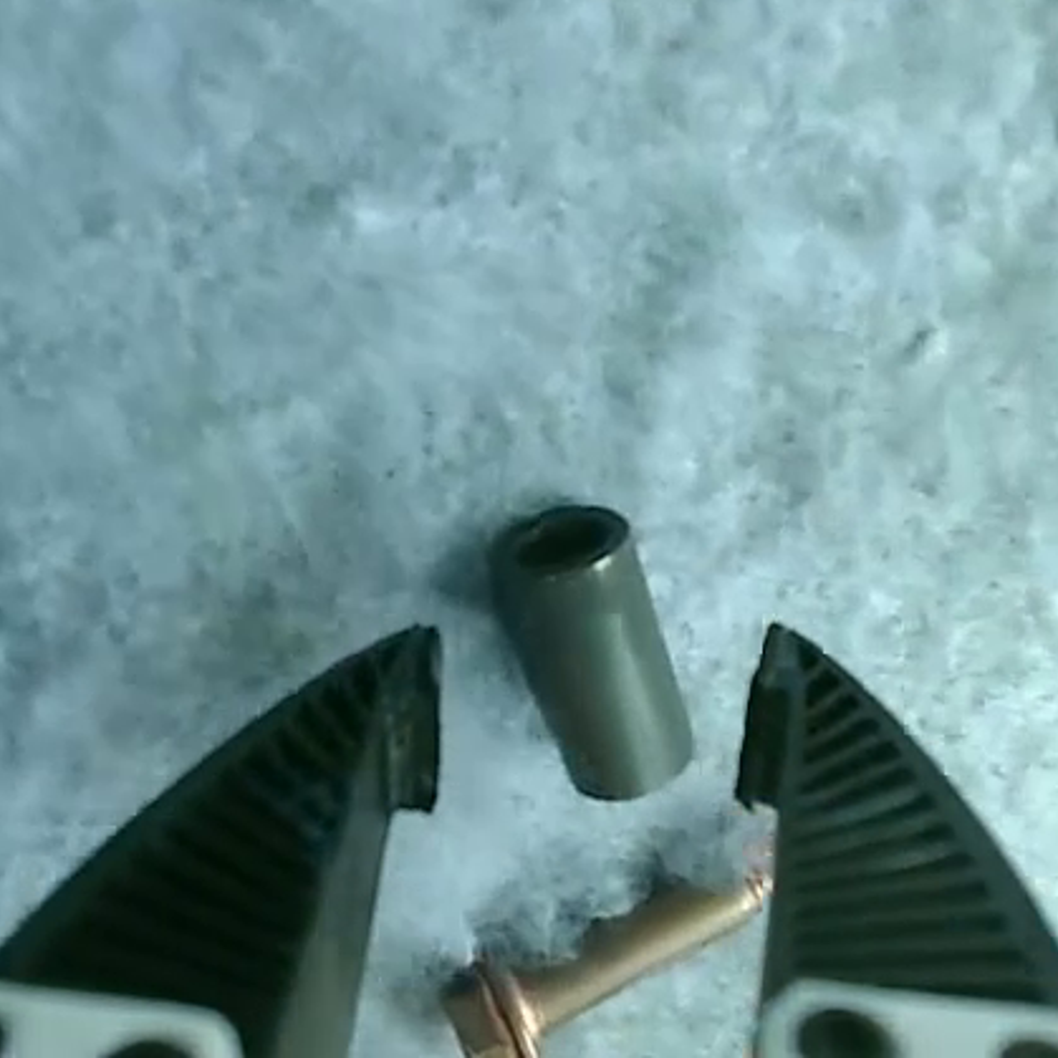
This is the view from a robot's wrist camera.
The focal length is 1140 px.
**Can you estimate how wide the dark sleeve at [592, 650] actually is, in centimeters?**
Close to 1.8 centimeters.

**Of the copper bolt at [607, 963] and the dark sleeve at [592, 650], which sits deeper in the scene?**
Looks like the copper bolt.

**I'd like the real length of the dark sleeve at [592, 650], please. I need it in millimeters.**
Somewhere around 38 millimeters.

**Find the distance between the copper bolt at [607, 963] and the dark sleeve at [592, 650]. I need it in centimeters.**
Around 5.4 centimeters, point to point.

